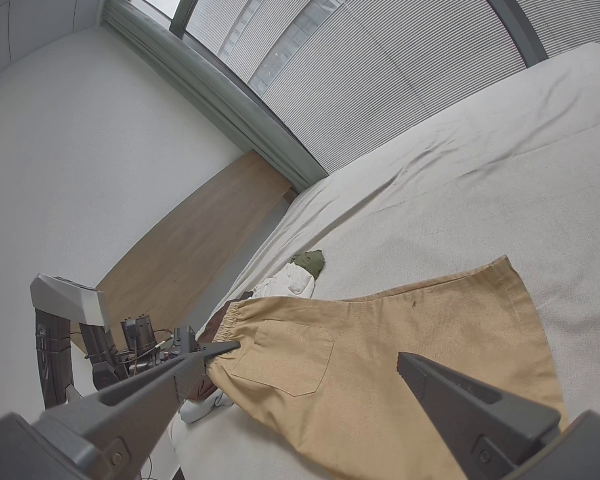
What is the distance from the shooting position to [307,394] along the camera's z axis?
0.24 m

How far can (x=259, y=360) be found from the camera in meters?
0.30

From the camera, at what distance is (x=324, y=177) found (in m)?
1.35

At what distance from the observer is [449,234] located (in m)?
0.29

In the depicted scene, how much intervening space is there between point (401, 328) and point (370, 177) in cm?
62.2

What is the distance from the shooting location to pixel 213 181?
3.781 ft

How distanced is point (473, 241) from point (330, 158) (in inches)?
47.37

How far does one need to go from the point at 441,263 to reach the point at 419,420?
210 mm

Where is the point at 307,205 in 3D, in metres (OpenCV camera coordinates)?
(0.037, -0.184, 1.099)

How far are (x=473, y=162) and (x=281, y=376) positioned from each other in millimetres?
552

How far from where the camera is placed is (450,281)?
0.23 metres

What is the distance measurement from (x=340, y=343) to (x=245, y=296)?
453 millimetres

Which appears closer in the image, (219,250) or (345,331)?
(345,331)

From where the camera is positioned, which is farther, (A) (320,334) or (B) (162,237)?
(B) (162,237)

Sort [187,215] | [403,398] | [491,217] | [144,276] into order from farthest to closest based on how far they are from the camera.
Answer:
[187,215]
[144,276]
[491,217]
[403,398]

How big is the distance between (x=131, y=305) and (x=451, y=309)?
3.528ft

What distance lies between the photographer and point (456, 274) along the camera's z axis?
23.1 cm

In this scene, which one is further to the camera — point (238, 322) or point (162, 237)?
point (162, 237)

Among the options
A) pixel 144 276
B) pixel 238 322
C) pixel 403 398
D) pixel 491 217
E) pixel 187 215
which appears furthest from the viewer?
pixel 187 215

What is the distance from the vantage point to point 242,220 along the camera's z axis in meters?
1.18

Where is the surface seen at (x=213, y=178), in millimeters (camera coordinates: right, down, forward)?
(-506, -363, 1159)

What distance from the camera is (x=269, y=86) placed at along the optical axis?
45.40 inches

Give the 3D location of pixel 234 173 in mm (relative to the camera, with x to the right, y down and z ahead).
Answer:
(-407, -413, 1246)
